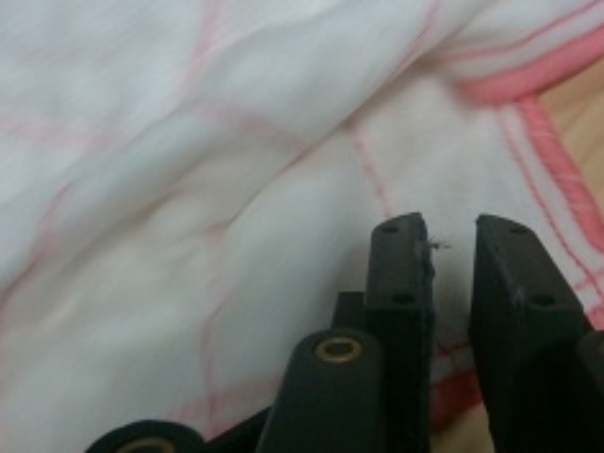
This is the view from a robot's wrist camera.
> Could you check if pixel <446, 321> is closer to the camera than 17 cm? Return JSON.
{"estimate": true}
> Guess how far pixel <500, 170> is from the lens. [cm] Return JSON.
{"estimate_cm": 12.0}
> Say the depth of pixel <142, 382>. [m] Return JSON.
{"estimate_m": 0.100}
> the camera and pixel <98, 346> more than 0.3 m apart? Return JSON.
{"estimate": false}
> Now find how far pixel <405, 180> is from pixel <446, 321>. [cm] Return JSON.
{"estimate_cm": 3.1}
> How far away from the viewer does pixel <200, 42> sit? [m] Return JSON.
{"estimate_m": 0.150}
